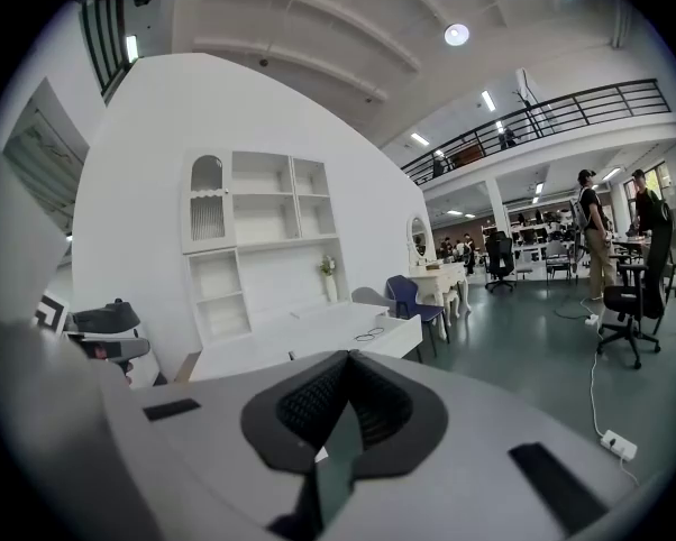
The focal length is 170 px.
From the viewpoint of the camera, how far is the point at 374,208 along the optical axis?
181.7 cm

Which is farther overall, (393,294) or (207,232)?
(393,294)

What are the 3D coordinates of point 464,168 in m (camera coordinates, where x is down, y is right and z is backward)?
(-2.363, 2.885, -2.990)

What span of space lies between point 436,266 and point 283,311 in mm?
1951

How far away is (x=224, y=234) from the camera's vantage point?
0.83 meters

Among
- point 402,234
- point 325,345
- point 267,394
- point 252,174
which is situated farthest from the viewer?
point 402,234

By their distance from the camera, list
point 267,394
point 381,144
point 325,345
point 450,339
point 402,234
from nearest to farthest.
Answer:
point 267,394, point 325,345, point 450,339, point 402,234, point 381,144

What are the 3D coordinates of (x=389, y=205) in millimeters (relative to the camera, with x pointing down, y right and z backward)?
(-804, 629, -1974)

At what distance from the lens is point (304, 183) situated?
4.536 ft

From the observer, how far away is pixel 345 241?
1.56 meters

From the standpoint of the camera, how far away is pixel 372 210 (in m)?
1.79

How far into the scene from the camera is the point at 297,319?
106.2 cm

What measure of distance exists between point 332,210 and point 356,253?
0.53 metres

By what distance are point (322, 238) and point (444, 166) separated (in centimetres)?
462.4

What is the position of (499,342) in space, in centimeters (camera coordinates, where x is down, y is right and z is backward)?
(74.9, 164.0, -124.2)

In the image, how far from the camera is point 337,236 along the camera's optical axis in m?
1.23

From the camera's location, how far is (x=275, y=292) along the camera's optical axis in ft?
3.94

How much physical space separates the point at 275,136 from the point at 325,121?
0.70 m

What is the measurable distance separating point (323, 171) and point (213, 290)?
3.857 feet

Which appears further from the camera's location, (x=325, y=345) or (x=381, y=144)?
(x=381, y=144)

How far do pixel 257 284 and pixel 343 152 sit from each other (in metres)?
1.60

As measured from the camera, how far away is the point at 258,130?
44.46 inches

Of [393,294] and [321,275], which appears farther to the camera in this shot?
[393,294]
